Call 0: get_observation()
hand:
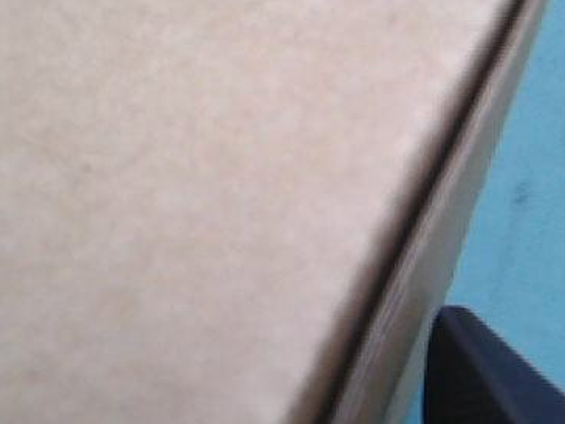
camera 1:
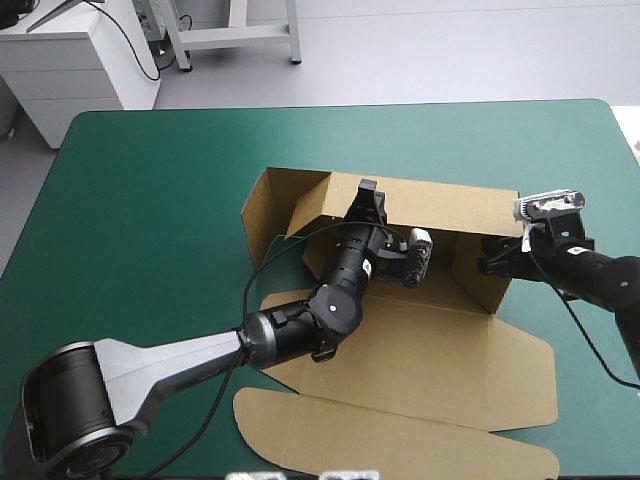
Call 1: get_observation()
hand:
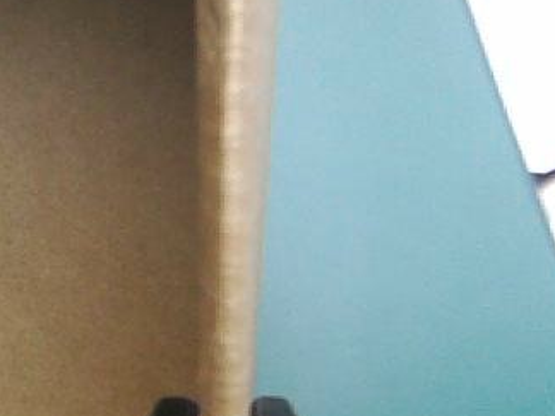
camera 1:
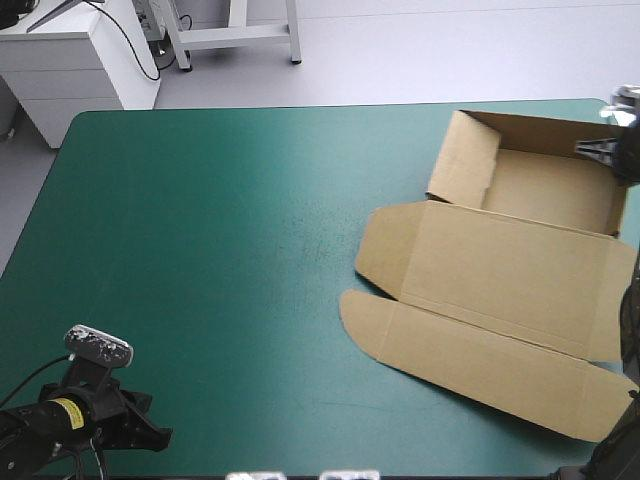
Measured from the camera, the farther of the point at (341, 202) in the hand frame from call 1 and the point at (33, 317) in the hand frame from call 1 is the point at (341, 202) in the hand frame from call 1.
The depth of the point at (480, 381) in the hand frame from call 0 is 10 cm.
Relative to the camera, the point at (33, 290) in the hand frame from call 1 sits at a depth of 21 cm.
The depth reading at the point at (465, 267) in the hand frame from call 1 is 29 cm.
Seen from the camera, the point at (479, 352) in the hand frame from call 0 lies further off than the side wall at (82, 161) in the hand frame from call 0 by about 3 cm.
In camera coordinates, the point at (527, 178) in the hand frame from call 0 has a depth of 28 cm.
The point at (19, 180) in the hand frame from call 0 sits 7 cm from the camera.
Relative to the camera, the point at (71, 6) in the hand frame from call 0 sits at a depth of 8 cm.
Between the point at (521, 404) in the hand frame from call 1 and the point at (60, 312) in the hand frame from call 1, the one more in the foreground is the point at (60, 312) in the hand frame from call 1.
